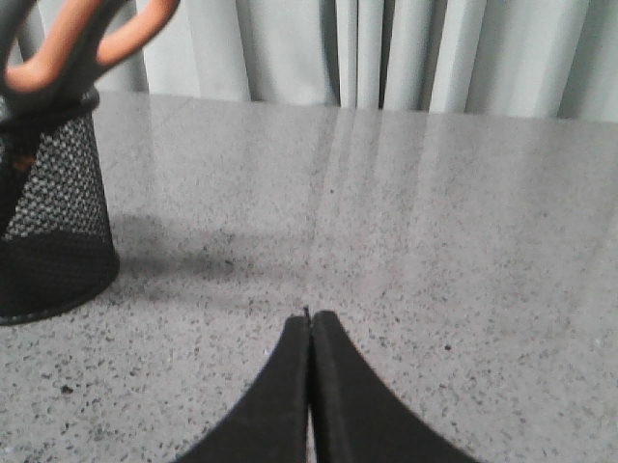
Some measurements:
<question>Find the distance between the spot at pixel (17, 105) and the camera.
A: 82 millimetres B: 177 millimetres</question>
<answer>B</answer>
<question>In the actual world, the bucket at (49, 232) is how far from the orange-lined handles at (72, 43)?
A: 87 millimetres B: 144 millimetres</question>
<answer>A</answer>
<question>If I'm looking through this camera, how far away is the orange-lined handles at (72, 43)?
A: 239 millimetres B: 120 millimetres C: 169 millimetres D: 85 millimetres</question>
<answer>C</answer>
